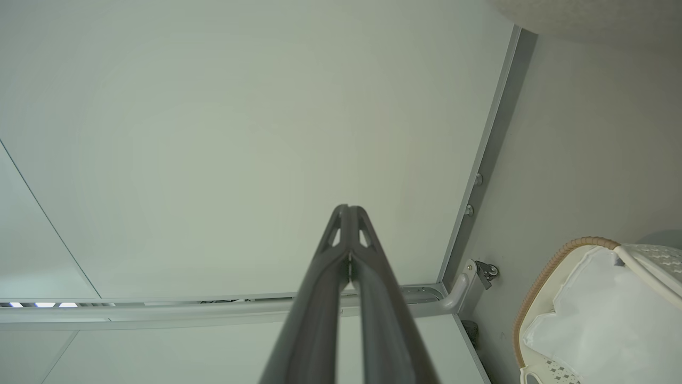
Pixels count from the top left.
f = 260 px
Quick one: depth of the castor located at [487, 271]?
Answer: Around 28.1 inches.
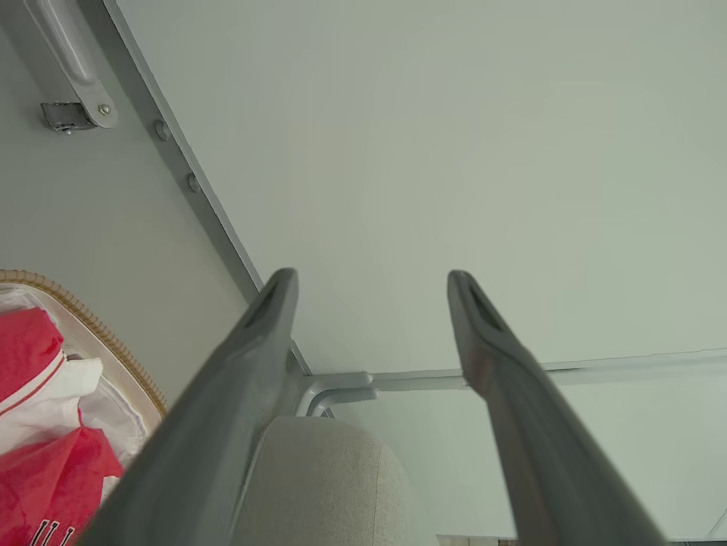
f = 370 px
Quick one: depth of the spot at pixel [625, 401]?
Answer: Around 34.0 inches.
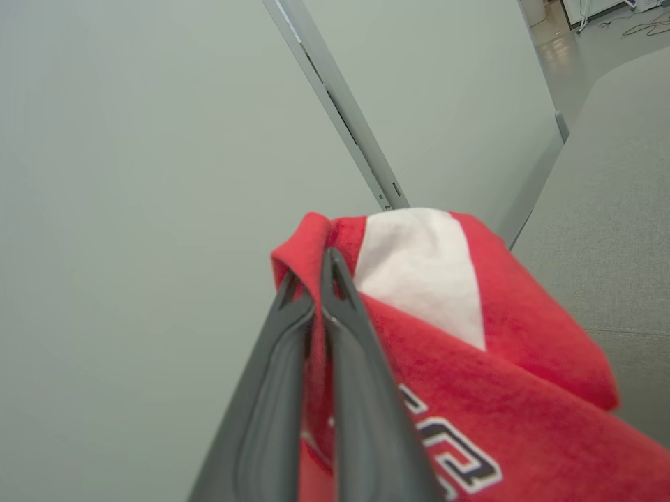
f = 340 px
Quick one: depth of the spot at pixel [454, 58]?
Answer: Around 36.3 inches.
